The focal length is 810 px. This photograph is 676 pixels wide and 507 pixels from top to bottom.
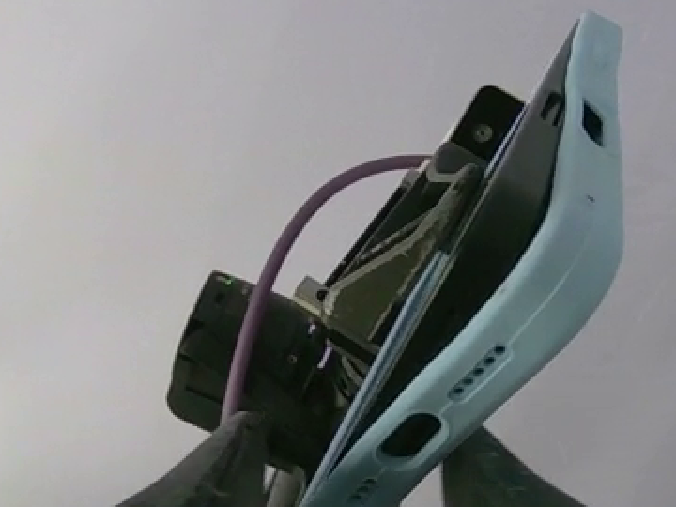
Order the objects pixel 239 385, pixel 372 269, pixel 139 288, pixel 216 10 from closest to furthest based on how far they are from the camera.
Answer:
pixel 372 269
pixel 239 385
pixel 216 10
pixel 139 288

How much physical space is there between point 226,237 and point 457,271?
0.618 m

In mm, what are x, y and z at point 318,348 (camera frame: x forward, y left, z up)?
(365, 9, -43)

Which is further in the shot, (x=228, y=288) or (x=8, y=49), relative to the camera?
(x=8, y=49)

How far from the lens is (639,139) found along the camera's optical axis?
2.237 ft

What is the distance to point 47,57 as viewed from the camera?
70.4 cm

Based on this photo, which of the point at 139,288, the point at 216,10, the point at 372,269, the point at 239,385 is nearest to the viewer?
the point at 372,269

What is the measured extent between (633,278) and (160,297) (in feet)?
1.382

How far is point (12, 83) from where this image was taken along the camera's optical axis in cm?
71.1

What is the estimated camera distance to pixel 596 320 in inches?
28.14

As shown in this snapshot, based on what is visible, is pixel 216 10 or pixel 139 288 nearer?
pixel 216 10

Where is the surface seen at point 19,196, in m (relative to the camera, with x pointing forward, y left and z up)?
(0.730, 0.281, 0.049)

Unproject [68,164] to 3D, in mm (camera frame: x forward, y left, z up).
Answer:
(721, 235, 76)

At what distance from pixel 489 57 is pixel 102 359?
43.7cm

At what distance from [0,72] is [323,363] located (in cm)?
48.8

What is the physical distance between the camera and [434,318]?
11.8 centimetres

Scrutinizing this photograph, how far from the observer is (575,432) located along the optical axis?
2.420ft

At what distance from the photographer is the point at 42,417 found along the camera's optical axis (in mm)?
773

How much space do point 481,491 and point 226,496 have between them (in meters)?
0.034

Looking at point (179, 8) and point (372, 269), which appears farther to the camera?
point (179, 8)

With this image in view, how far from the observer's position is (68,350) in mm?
756

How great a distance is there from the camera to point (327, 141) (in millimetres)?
701

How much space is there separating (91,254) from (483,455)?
0.668m
